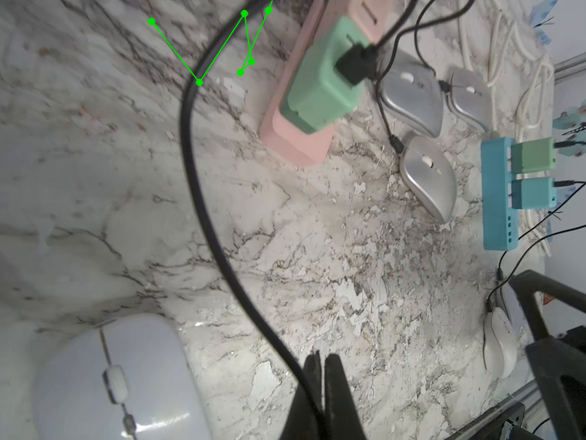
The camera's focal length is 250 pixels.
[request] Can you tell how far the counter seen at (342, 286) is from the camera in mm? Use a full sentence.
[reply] The image puts the counter seen at (342, 286) at a depth of 221 mm.
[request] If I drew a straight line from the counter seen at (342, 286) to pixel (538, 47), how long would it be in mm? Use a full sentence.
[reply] distance from the counter seen at (342, 286) to pixel (538, 47) is roughly 763 mm
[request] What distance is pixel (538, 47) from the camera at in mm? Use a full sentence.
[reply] From the lens, pixel (538, 47) is about 535 mm away.
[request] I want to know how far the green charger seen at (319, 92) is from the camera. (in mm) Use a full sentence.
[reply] The depth of the green charger seen at (319, 92) is 125 mm.
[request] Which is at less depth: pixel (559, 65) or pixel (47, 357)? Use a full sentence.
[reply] Of pixel (559, 65) and pixel (47, 357), the one in front from the camera's view is pixel (47, 357).
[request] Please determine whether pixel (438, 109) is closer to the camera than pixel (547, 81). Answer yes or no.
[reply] Yes
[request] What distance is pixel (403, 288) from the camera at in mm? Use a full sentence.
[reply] From the viewpoint of this photo, pixel (403, 288) is 266 mm away.
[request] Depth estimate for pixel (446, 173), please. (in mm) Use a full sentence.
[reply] Pixel (446, 173) sits 294 mm from the camera.
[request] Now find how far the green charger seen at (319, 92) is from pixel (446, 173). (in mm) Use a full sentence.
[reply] The distance separating pixel (446, 173) and the green charger seen at (319, 92) is roughly 248 mm.
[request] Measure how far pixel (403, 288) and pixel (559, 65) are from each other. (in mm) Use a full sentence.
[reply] The estimated distance from pixel (559, 65) to pixel (403, 288) is 786 mm.
